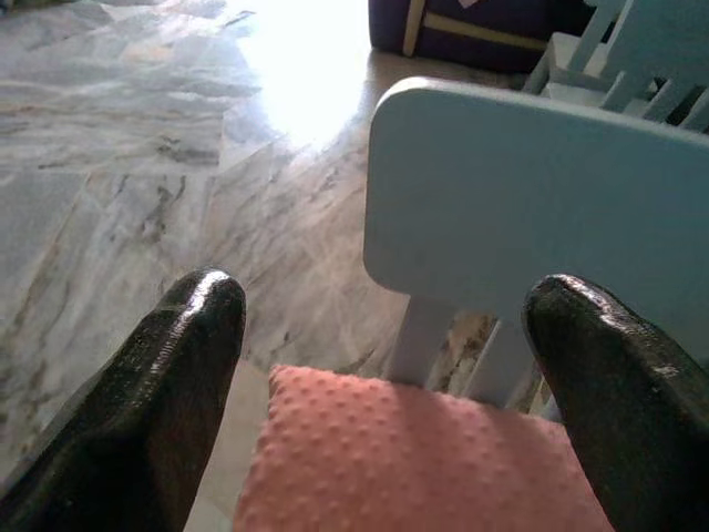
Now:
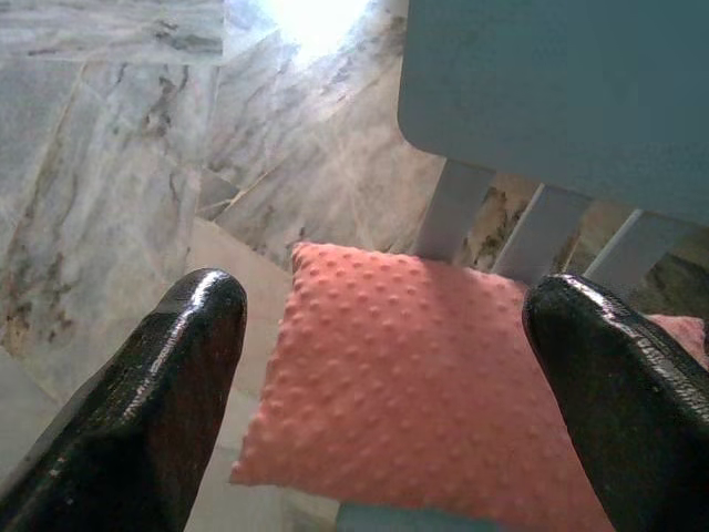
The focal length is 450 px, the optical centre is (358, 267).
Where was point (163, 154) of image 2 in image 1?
[156, 260]
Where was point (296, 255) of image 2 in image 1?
[272, 379]
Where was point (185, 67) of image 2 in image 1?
[183, 177]
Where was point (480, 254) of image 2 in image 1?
[462, 357]
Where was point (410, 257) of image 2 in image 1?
[382, 382]
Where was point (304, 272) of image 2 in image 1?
[278, 398]
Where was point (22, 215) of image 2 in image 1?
[11, 323]
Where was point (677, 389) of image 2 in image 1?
on the gripper
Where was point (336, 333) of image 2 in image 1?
[306, 467]
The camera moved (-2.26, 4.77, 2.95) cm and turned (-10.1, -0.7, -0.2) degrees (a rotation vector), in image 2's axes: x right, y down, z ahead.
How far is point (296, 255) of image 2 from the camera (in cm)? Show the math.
Match in image 1: (272, 379)
Lens distortion: small
With the camera's turn undone = (272, 379) rotated by (10.1, 0.7, 0.2) degrees = (280, 297)
Disparity in y = 297 − 255 = 42 px
Pixels from centre = 297 − 267 = 30 px
Depth = (focal length × move down − pixels from centre × move ahead) / disparity = (450 × 4.77 − 30 × 2.95) / 42 = (2146.5 − 88.5) / 42 = 2058 / 42 = 49.0 cm
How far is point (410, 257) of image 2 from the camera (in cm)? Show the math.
Match in image 1: (382, 382)
Lens distortion: small
With the camera's turn undone = (382, 382) rotated by (10.1, 0.7, 0.2) degrees = (387, 300)
Disparity in y = 300 − 257 = 43 px
Pixels from centre = 300 − 267 = 33 px
Depth = (focal length × move down − pixels from centre × move ahead) / disparity = (450 × 4.77 − 33 × 2.95) / 43 = (2146.5 − 97.35) / 43 = 2049.15 / 43 = 47.7 cm
